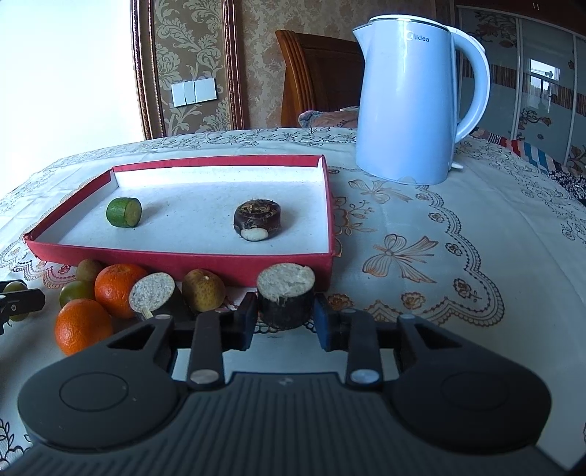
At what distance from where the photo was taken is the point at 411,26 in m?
0.24

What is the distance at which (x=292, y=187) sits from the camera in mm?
324

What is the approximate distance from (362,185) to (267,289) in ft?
0.78

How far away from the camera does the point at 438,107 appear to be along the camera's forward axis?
0.952 feet

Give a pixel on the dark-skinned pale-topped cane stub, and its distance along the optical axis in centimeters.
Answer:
(285,300), 13.1 centimeters

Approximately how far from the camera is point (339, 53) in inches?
47.19

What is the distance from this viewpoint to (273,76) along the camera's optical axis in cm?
112.7

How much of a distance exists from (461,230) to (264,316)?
22.3 centimetres

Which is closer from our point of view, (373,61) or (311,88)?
(373,61)

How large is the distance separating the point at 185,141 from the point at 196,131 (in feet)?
1.51

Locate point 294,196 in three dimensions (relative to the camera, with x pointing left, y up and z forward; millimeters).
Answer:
(-11, 39, 303)

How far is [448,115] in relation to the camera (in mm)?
298

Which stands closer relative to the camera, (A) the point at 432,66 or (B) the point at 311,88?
(A) the point at 432,66

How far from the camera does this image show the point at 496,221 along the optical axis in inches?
9.90

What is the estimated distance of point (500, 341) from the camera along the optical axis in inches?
5.15

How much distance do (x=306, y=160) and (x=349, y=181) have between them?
0.205 ft

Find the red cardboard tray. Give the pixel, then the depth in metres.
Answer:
(182, 262), 0.178 metres

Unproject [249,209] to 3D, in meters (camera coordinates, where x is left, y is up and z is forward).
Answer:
(0.030, 0.019, 0.236)

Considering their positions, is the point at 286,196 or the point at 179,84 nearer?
the point at 286,196
